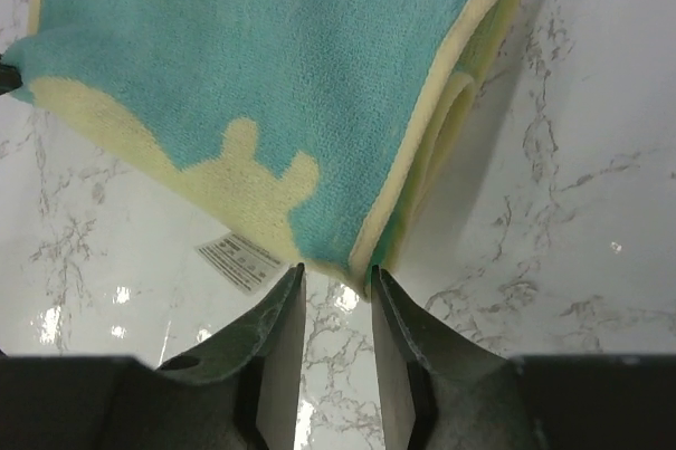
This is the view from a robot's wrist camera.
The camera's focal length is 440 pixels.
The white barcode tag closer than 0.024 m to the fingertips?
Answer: no
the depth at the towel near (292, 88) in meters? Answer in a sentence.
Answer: The z-distance from the camera to the towel is 0.160 m.
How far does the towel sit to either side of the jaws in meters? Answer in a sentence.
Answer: Measured sideways from the fingers, the position of the towel is 0.016 m left.
